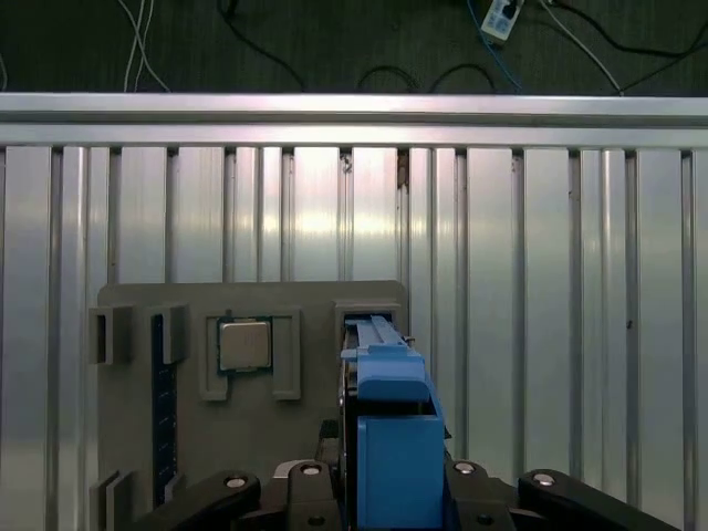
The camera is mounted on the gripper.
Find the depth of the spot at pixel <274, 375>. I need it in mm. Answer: 283 mm
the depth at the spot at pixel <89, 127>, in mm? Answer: 301 mm
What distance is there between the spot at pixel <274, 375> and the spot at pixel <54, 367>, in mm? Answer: 157 mm
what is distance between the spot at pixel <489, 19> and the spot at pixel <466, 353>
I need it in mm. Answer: 1140 mm
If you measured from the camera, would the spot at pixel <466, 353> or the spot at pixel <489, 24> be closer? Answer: the spot at pixel <466, 353>
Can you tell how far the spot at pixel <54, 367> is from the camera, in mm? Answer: 300 mm
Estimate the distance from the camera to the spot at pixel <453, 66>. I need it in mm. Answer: 1157 mm
